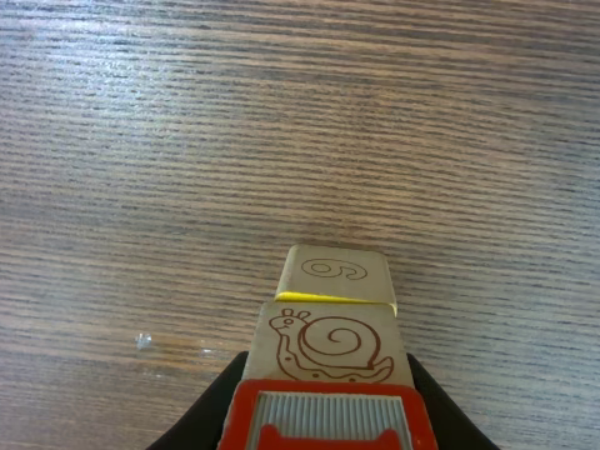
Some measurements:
What's the camera's distance to the point at column 173, row 169 (centimetres)? The depth is 12.5 cm.
Report the depth value at the point at column 316, row 175. In centimetres, please. Somewhere near 12.0 cm.
Which has more distance from the camera: the point at column 394, row 80 or the point at column 5, row 276? It's the point at column 5, row 276.
Distance of the point at column 100, row 429 from the lens (centimetres)? It's about 16.4 cm away.
Has the point at column 223, row 228 got more than 30 cm of space between it and the camera? Yes or no? No
In this image, is the point at column 186, row 178 over 30 cm away from the camera? Yes or no? No
